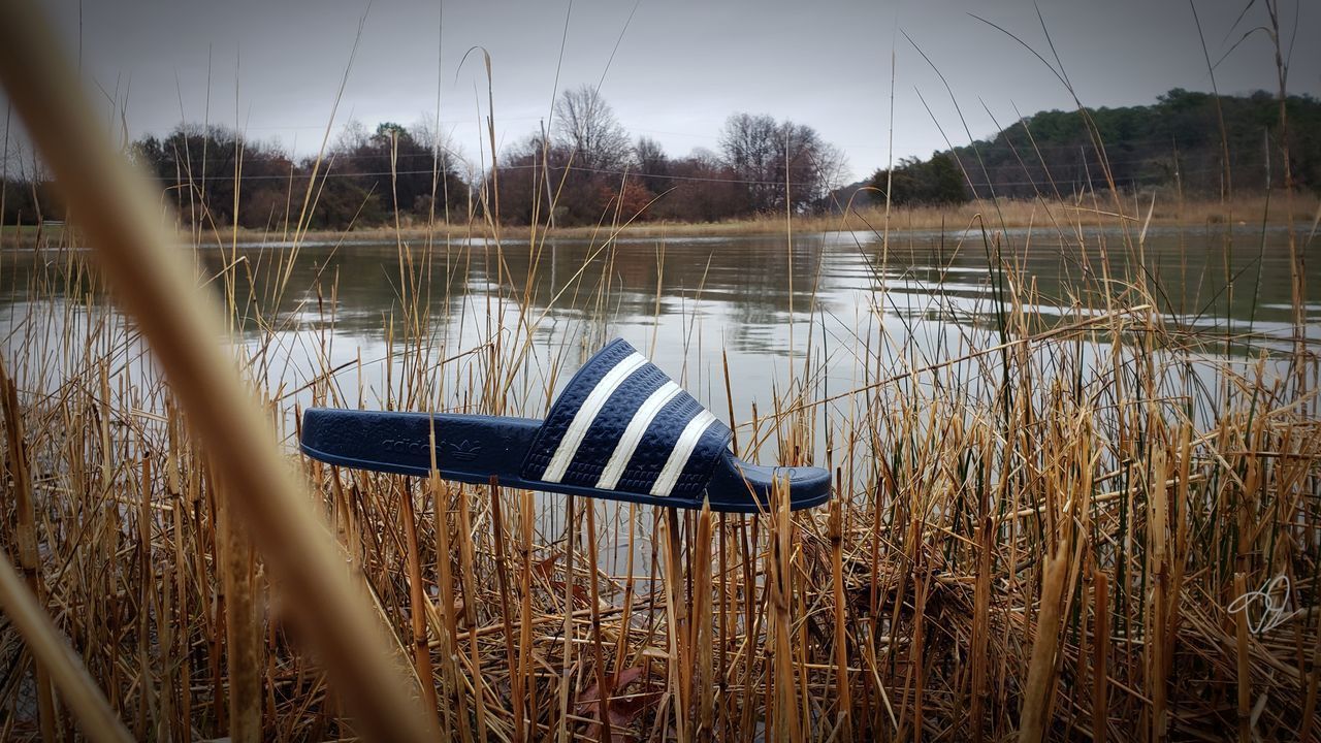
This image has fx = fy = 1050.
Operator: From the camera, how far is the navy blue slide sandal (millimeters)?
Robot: 558 millimeters.
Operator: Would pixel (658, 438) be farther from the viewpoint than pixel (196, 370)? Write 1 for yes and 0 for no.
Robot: 1
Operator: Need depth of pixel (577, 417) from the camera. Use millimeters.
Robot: Its depth is about 557 millimeters.
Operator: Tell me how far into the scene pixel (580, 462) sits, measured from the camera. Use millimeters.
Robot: About 561 millimeters from the camera.
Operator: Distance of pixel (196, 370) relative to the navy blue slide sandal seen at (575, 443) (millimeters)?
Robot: ~394 millimeters
